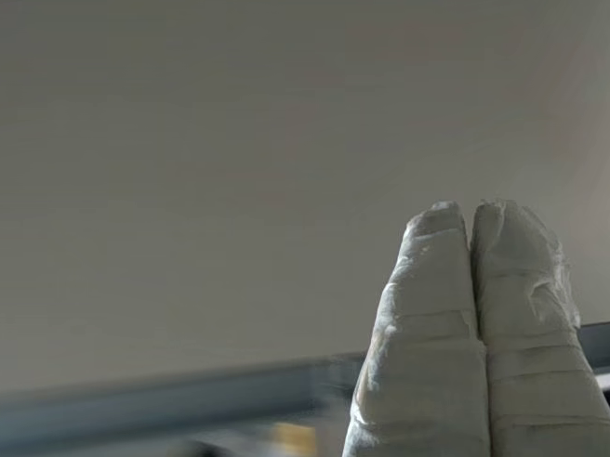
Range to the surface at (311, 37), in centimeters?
Roughly 45.7 centimeters from the viewpoint.
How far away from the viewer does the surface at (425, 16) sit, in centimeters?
About 45.3 centimeters from the camera.
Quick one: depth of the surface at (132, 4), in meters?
About 0.443 meters from the camera.
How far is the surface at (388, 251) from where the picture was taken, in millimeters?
About 535 millimeters from the camera.
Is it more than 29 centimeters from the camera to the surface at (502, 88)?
yes
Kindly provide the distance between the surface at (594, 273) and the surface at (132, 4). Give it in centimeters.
roughly 44.0 centimeters
